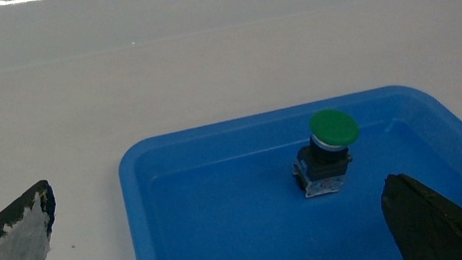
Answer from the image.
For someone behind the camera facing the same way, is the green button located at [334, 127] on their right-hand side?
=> Yes.
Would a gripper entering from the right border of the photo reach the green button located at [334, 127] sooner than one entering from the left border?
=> Yes.
